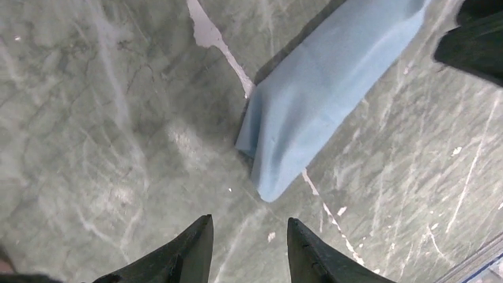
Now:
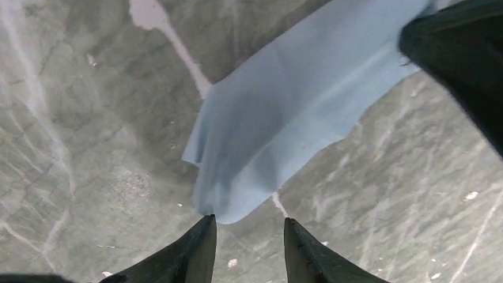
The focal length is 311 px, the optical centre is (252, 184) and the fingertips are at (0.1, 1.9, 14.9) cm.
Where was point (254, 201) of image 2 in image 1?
[289, 178]
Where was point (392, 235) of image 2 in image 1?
[397, 193]
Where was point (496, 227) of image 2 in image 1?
[478, 175]
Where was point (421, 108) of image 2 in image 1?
[412, 83]
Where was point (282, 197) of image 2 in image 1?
[310, 171]
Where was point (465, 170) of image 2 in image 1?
[450, 129]
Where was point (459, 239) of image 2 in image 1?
[451, 190]
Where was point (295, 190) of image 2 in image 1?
[319, 165]
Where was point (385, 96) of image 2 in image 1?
[384, 76]
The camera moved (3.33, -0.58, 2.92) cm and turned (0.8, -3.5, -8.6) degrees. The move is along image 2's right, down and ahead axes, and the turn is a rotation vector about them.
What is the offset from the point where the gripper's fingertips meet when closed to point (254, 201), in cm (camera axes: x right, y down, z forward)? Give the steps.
In image 1: (289, 178)
Lens distortion: small
With the camera's turn undone = (289, 178) rotated by (-0.8, 3.5, 8.6) degrees = (309, 189)
Shift in x = 309 − 254 = 55 px
Pixels from centre = 309 − 252 = 57 px
Depth = (focal length × move right − pixels from centre × move ahead) / shift = (311 × 3.33 − 57 × 2.92) / 55 = (1035.63 − 166.44) / 55 = 869.19 / 55 = 15.8 cm
Right of the camera = (x − centre x) × depth / focal length = (254 − 252) × 15.8 / 311 = 0.1 cm
Down from the camera = (y − centre y) × depth / focal length = (201 − 184) × 15.8 / 311 = 0.9 cm
Offset = (right, down, depth) − fingertips = (0.1, 0.9, 15.8) − (0.1, 1.9, 14.9) = (0.0, -1.0, 0.9) cm
Would the fingertips close on that exact spot? maybe
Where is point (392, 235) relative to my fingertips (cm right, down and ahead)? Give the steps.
In image 1: (397, 193)
Lens distortion: small
With the camera's turn undone = (397, 193) rotated by (-0.8, 3.5, 8.6) degrees = (417, 221)
Shift in x = 417 − 392 = 25 px
Pixels from centre = 417 − 252 = 165 px
Depth = (focal length × move right − pixels from centre × move ahead) / shift = (311 × 3.33 − 165 × 2.92) / 25 = (1035.63 − 481.8) / 25 = 553.83 / 25 = 22.2 cm
Right of the camera ≈ 10.2 cm
Down from the camera ≈ 3.7 cm
Offset = (right, down, depth) − fingertips = (10.2, 3.7, 22.2) − (0.1, 1.9, 14.9) = (10.1, 1.8, 7.3) cm
Would the fingertips close on that exact spot? no
